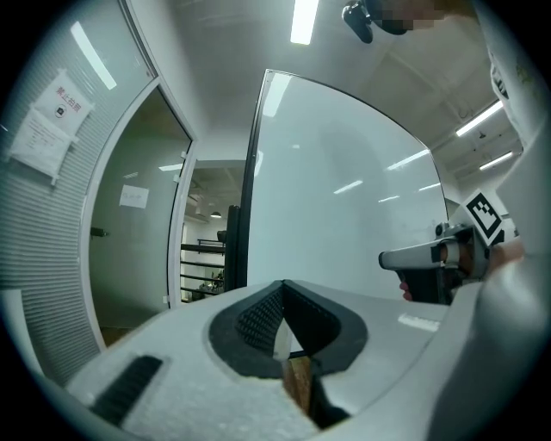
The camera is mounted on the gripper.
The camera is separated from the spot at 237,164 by 166 centimetres.
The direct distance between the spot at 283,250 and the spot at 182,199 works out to 162 centimetres.
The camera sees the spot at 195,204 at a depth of 373 centimetres.
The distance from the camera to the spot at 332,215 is 27 centimetres.
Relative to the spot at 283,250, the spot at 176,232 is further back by 102 centimetres.
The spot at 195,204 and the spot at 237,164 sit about 293 centimetres from each other.
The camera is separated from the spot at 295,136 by 29 centimetres.
